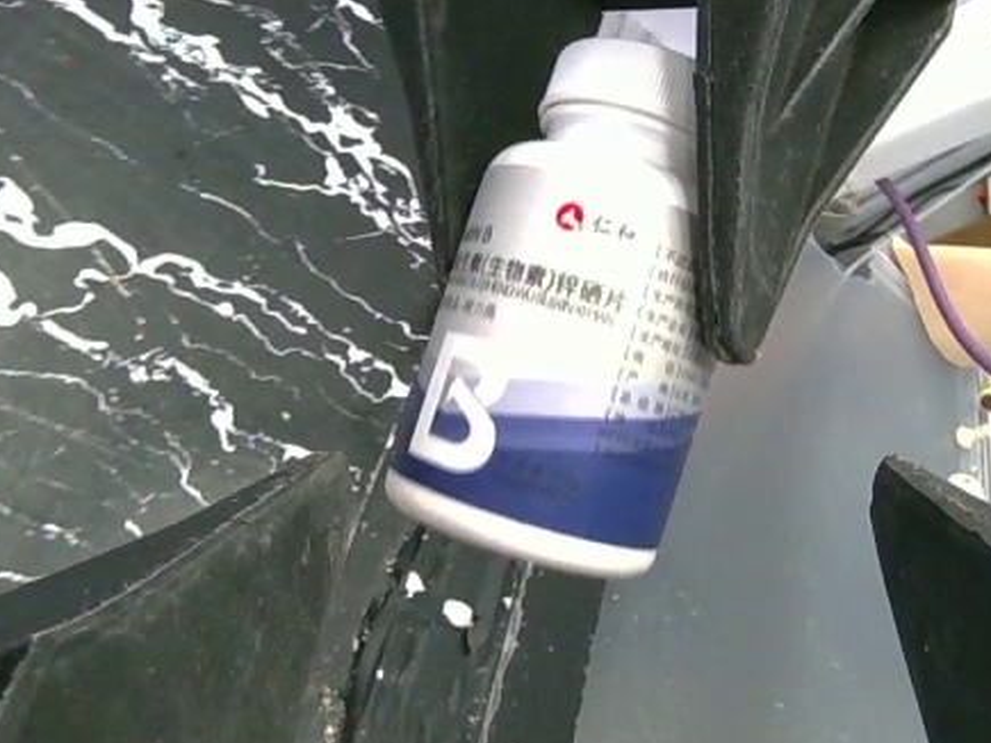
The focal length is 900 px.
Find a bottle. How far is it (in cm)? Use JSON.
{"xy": [550, 422], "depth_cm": 13.8}
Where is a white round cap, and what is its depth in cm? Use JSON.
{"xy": [641, 76], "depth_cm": 14.8}
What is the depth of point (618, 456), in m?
0.141
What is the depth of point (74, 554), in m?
0.356
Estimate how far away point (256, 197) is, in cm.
46.8
